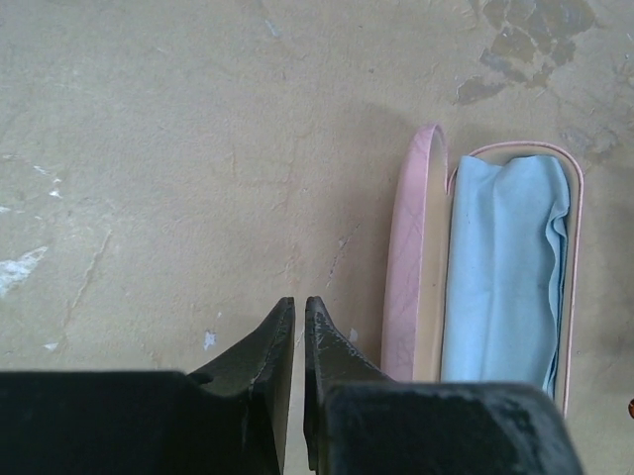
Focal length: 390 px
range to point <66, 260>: 16.2 centimeters
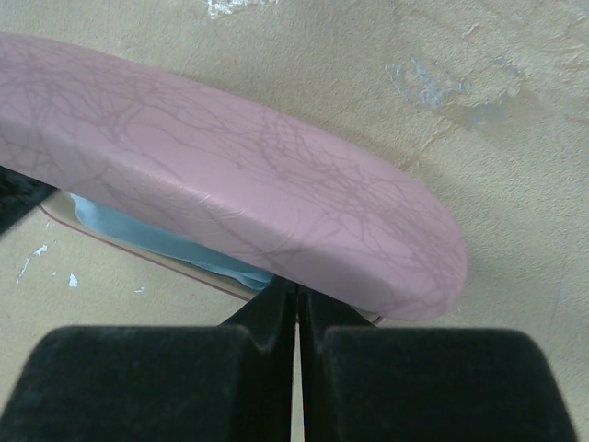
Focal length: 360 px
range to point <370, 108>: 13.7 centimeters
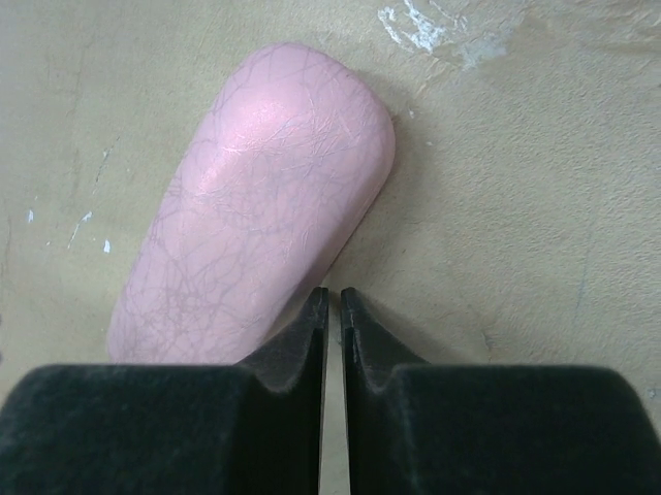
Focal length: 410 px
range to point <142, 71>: 19.2 centimeters
